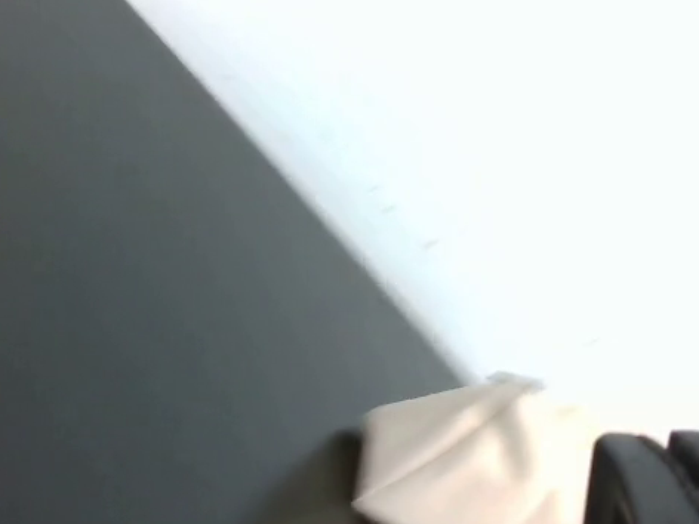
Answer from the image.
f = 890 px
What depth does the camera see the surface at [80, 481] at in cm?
The depth is 29.8 centimetres.

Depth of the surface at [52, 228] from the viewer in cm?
36.4 centimetres.

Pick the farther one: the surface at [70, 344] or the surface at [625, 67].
That would be the surface at [625, 67].

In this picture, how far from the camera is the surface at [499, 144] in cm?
It's roughly 59.8 centimetres from the lens.

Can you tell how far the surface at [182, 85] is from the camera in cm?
Around 56.5 centimetres.

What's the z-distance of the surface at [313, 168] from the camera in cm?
It's about 61.9 centimetres away.

